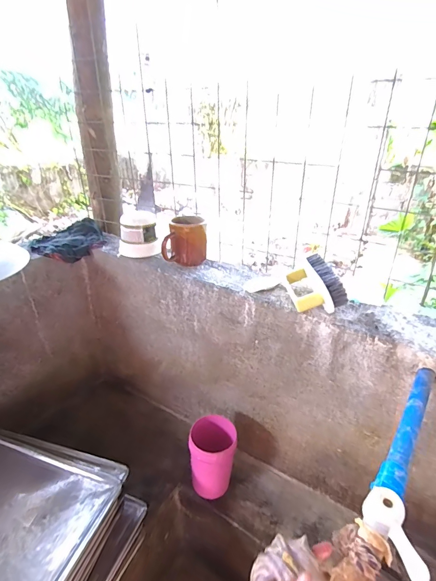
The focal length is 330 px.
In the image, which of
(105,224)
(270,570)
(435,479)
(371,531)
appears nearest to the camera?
(371,531)

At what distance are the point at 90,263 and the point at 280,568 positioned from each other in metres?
0.652

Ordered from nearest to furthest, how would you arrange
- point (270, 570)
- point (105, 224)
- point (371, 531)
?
point (371, 531) < point (270, 570) < point (105, 224)

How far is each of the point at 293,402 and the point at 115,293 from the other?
1.482 ft

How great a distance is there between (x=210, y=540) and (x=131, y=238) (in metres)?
0.650

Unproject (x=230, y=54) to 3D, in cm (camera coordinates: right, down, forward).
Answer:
(8.6, -157.5, 222.8)

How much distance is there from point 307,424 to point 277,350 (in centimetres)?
15.5

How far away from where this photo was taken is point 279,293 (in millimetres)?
572

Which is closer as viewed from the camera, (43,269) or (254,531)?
(254,531)

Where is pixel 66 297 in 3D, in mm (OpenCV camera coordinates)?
(-349, 16, 769)

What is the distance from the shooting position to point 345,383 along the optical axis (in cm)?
52.9

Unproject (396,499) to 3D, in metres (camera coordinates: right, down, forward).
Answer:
(0.149, 0.175, 0.280)

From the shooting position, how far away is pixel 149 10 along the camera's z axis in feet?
5.545

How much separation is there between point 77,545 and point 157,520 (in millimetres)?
194

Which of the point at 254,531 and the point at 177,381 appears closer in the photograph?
the point at 254,531

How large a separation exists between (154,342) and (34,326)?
0.257 m

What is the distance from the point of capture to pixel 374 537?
28.7 centimetres

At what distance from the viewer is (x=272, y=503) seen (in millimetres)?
661

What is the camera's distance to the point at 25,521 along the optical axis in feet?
1.686

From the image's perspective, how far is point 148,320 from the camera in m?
0.744

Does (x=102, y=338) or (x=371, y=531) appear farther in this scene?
(x=102, y=338)

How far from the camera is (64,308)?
774 mm

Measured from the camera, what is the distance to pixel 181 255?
0.654 metres
